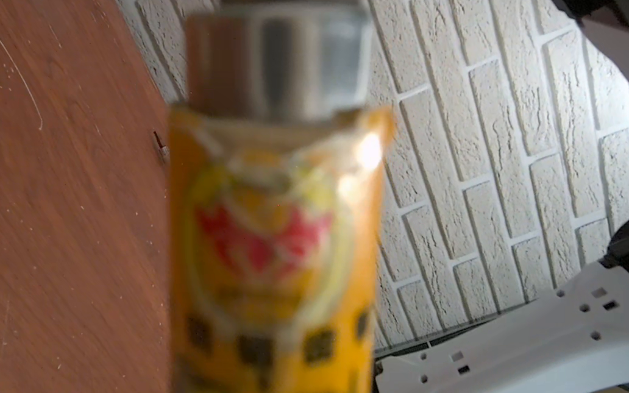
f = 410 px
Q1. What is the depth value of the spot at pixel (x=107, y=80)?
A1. 36.4 cm.

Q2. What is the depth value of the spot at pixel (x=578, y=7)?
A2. 23.3 cm.

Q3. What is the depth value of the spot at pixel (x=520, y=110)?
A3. 57.7 cm.

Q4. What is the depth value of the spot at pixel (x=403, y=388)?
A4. 35.0 cm.

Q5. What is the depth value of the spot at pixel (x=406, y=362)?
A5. 36.7 cm.

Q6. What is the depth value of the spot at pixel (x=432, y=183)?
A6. 61.2 cm.

